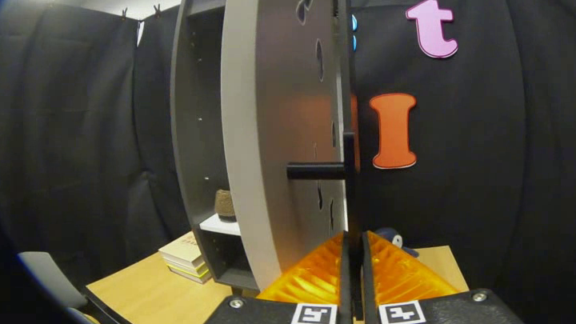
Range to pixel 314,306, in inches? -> Looks like 3.0 inches.
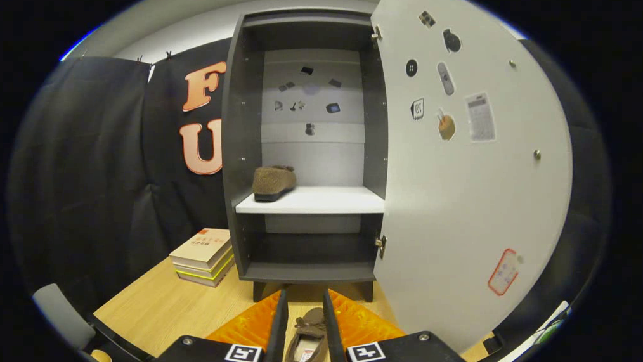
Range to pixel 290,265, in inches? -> Looks like 17.3 inches.
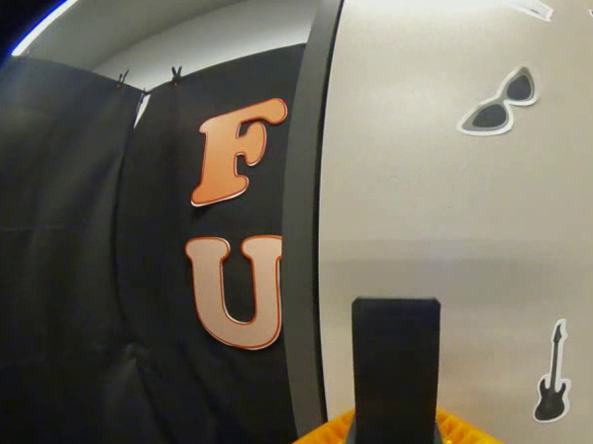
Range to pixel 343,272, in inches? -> Looks like 5.6 inches.
